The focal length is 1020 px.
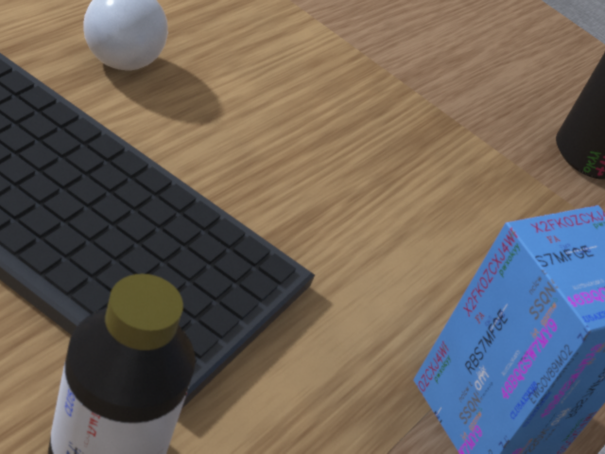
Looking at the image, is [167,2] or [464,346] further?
[167,2]

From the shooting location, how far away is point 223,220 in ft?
2.002

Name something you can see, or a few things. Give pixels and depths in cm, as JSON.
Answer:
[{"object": "box", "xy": [544, 335], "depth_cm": 48.5}, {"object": "ball", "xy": [126, 32], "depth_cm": 67.2}, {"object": "bottle", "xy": [125, 374], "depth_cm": 42.1}]

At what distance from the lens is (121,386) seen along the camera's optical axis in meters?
0.422

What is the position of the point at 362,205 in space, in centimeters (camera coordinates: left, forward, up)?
(-4.0, 68.2, 1.4)

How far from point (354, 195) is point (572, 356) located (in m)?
0.249

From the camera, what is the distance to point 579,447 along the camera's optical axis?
0.585 metres

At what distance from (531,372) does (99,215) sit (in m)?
0.259

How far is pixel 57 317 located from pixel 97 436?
115 mm

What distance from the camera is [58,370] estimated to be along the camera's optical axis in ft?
1.722

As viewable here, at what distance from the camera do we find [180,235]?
591 millimetres

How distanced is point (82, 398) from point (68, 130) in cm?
24.3

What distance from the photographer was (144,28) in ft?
2.216

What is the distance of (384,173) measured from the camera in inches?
28.04

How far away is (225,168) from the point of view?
669mm

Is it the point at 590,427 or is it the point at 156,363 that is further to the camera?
the point at 590,427

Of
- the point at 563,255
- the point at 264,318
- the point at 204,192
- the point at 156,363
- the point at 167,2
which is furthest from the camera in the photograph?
the point at 167,2

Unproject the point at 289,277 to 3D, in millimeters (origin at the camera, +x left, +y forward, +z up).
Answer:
(7, 597, -30)
